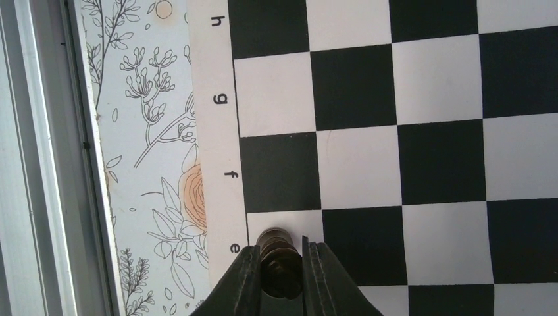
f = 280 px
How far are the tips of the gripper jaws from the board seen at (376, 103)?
roughly 0.081 m
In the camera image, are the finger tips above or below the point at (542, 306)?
above
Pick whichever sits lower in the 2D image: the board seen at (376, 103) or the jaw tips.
the jaw tips
